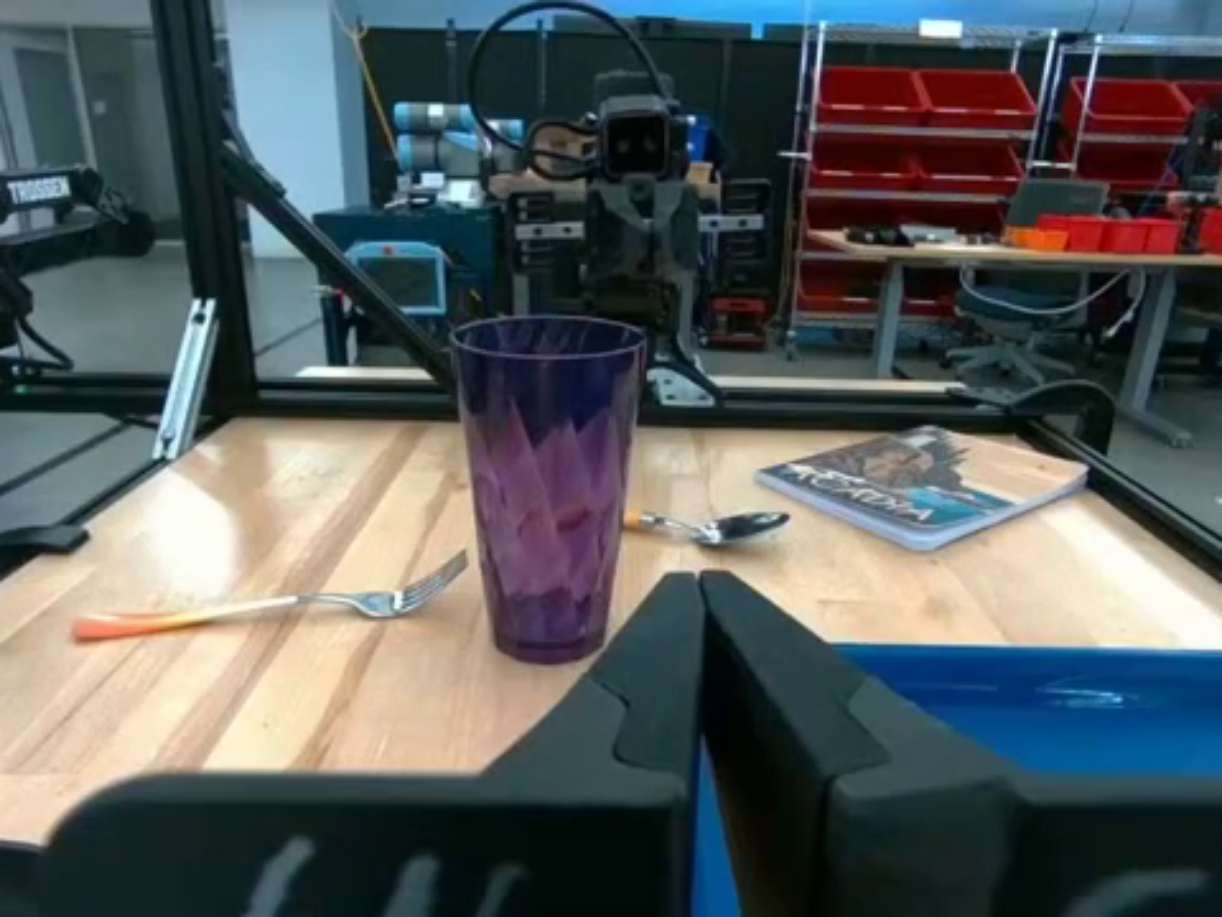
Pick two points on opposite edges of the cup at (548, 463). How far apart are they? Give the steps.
Actual span ≈ 16.6 cm
Endpoints: (548, 317), (548, 661)
Span in the image = 661 − 317 = 344 px
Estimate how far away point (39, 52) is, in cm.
449.1
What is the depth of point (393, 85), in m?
3.842
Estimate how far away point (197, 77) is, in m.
0.653
